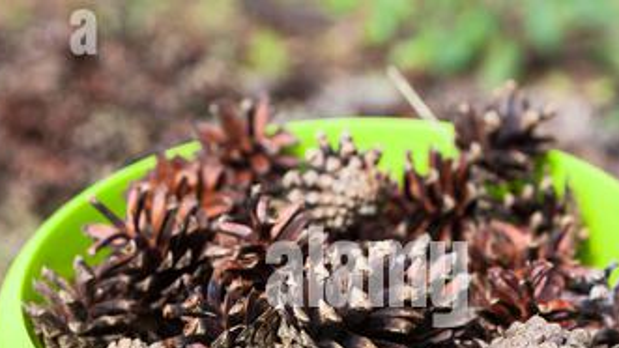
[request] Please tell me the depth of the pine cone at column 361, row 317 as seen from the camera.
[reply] approximately 60.7 cm
